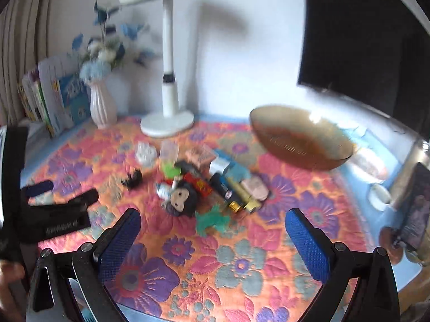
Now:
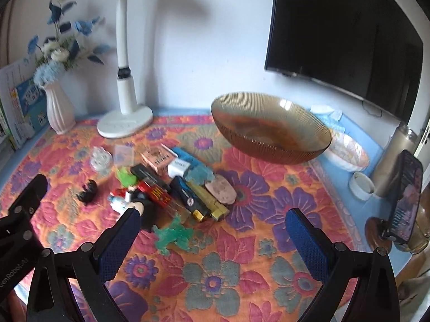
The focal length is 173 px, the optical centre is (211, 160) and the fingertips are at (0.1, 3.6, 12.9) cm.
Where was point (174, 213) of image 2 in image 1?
[213, 202]
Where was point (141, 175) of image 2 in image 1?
[185, 169]
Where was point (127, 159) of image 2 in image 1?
[172, 155]
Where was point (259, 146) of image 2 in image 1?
[289, 152]
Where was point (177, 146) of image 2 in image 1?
[217, 148]
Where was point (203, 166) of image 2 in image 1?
[241, 166]
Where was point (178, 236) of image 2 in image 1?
[215, 222]
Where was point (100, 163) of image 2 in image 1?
[145, 156]
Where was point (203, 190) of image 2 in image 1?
[240, 186]
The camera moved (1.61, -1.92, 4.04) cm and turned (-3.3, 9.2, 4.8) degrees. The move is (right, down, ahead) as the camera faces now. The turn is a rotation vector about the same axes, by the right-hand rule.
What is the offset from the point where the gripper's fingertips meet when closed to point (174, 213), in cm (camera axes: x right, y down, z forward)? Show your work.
Match in image 1: (213, 202)
Lens distortion: too large to triangulate
Depth ~ 21.3 cm
Right of the camera ~ -4.9 cm
Down from the camera ~ 6.9 cm
Offset = (right, down, depth) - fingertips = (-4.9, 6.9, 21.3) - (0.1, 3.6, 12.9) = (-5.0, 3.3, 8.4) cm
Between the fingers? no
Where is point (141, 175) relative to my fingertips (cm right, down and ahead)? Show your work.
Match in image 1: (185, 169)
Lens distortion: too large to triangulate
Depth ~ 25.7 cm
Right of the camera ~ -11.1 cm
Down from the camera ~ 2.5 cm
Offset = (right, down, depth) - fingertips = (-11.1, 2.5, 25.7) - (0.1, 3.6, 12.9) = (-11.2, -1.1, 12.8) cm
Between the fingers? no
